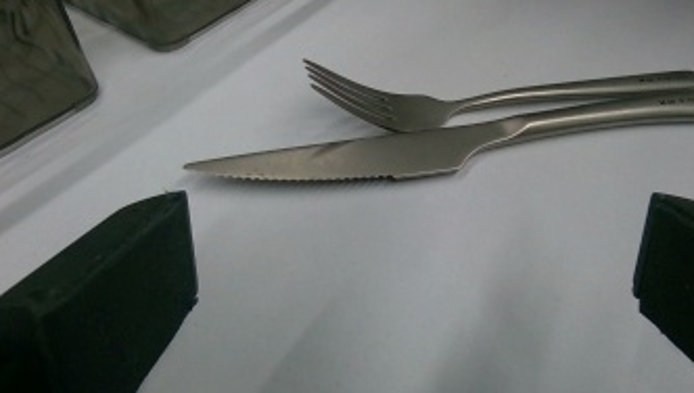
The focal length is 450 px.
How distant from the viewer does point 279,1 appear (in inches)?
9.25

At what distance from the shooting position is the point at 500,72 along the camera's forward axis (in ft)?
0.658

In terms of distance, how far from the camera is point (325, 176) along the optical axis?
15.6cm

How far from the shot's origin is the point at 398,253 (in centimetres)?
14.1

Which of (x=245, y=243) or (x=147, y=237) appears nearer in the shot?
(x=147, y=237)

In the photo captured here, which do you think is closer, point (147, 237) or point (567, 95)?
point (147, 237)

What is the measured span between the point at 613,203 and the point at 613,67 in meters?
0.088

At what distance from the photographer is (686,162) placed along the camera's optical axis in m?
0.167

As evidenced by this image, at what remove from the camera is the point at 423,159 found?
0.530ft

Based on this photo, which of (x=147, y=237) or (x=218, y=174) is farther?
(x=218, y=174)

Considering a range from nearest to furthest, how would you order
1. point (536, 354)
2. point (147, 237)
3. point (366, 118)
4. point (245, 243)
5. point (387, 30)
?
point (147, 237) < point (536, 354) < point (245, 243) < point (366, 118) < point (387, 30)

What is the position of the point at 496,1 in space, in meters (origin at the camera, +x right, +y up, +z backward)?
(0.083, 0.109, -0.241)

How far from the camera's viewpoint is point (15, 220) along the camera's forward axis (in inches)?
5.88

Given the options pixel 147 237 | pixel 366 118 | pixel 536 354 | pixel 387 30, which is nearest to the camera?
pixel 147 237

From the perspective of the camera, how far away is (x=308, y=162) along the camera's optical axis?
0.159 metres

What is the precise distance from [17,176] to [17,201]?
1.2 cm

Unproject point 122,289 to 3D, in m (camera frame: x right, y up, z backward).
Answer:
(-0.034, -0.014, -0.071)

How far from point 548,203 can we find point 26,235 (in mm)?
170

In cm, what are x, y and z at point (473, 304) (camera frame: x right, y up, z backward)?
(3.7, -3.1, -13.1)

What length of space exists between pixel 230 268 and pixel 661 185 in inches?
6.09

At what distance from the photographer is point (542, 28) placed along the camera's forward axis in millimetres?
225

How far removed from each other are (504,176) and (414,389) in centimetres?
8.3

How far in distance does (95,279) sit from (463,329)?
94 millimetres
